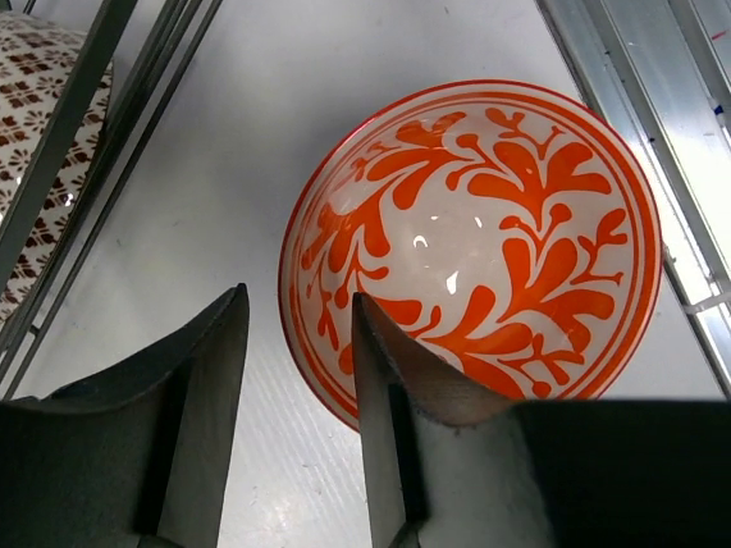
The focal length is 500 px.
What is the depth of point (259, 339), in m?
0.236
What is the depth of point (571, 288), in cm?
17.1
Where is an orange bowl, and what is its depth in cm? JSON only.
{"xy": [484, 208], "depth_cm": 18.1}
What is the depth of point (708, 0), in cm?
19.9
